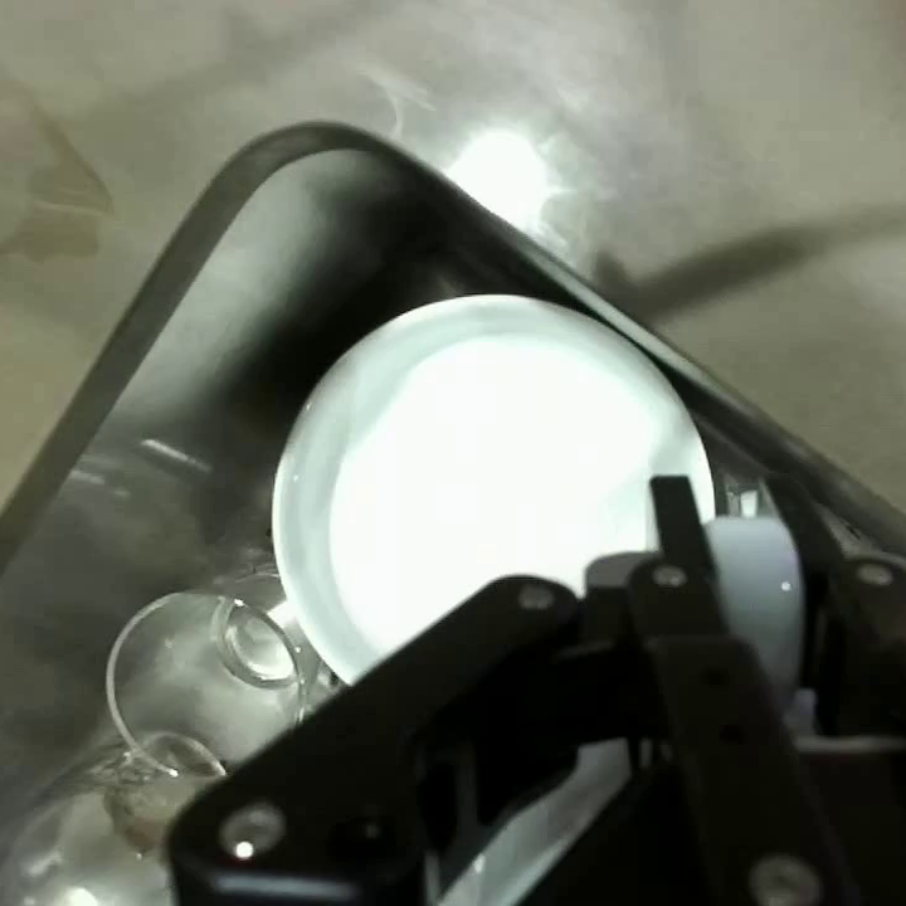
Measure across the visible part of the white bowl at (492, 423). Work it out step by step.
Actual size ≈ 15.4 cm
Edges: (274, 539), (667, 383)
Size in the image = sqrt((667 - 274)^2 + (539 - 383)^2) = 423 px
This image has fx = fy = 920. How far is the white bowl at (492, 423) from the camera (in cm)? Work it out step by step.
Depth = focal length * actual size / size in the image = 920 * 15.4 / 423 = 33.5 cm
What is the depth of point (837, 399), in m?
0.21
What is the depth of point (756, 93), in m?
0.21
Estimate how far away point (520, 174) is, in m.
0.22
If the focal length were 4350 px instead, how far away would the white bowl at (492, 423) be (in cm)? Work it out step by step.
Depth = focal length * actual size / size in the image = 4350 * 15.4 / 423 = 158.4 cm
